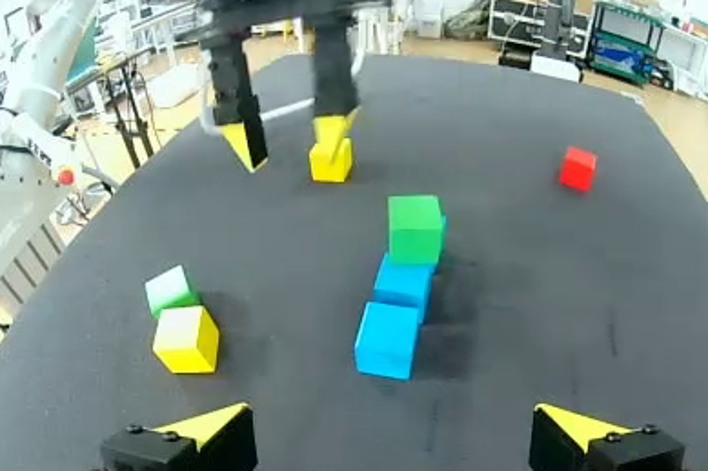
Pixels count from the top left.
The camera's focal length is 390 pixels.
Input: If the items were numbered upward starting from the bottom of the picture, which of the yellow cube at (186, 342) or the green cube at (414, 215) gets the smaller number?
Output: the yellow cube
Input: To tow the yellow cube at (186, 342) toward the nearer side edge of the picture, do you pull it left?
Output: yes
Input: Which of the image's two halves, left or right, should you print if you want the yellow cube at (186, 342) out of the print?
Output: right
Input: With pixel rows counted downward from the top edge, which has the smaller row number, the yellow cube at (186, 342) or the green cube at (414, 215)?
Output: the green cube
